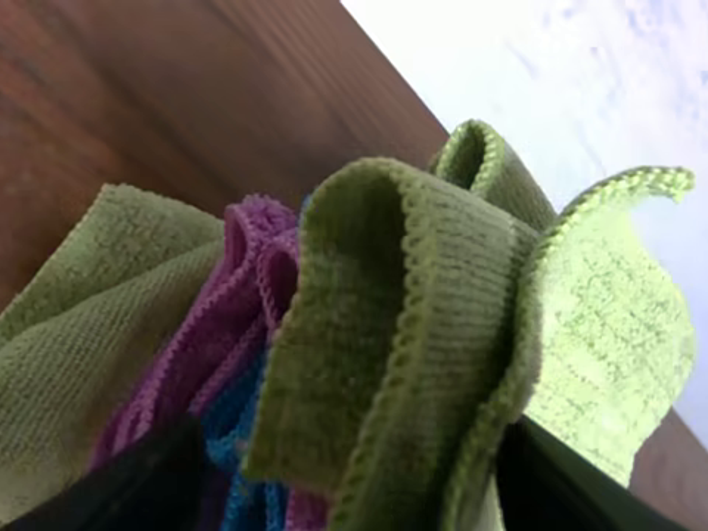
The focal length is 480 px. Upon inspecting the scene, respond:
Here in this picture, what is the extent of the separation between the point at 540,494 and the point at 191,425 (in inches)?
2.42

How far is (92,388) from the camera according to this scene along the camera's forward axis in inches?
5.10

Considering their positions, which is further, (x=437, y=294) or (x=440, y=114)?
(x=440, y=114)

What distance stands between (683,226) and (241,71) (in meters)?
0.346

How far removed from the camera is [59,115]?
0.532ft

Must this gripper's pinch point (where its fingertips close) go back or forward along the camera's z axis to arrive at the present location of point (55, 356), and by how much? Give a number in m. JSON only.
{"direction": "forward", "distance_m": 0.028}

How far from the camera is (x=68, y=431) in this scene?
0.124 metres

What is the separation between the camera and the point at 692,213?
1.166 ft

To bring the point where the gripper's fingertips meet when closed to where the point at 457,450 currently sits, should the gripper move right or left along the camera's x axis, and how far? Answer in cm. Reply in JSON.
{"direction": "right", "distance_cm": 2.0}

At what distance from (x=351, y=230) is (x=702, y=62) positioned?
0.282 meters

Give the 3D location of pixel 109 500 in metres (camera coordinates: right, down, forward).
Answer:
(-0.031, 0.030, 0.060)

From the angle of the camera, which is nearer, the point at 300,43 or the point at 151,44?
the point at 151,44

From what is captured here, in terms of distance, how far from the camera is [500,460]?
0.092 meters

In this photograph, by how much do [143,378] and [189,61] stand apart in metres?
0.131

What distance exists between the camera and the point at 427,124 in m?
0.306

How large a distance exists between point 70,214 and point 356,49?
0.178m

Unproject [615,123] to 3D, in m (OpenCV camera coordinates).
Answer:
(0.166, -0.091, 0.306)

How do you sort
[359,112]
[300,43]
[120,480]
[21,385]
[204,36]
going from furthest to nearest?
[359,112], [300,43], [204,36], [21,385], [120,480]

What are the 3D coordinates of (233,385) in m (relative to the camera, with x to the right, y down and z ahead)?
(-0.038, 0.038, 0.149)

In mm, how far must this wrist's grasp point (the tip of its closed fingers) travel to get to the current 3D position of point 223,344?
69

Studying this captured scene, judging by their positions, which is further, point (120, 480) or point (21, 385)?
point (21, 385)

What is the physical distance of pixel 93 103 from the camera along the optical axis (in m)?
0.170

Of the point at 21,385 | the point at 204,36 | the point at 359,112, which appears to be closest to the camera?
the point at 21,385

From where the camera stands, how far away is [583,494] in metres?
0.063

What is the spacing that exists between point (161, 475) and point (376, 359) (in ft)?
0.129

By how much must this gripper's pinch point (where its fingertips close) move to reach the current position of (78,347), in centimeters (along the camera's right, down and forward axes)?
(-7.2, -1.2, 3.3)

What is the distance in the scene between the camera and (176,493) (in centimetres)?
8.1
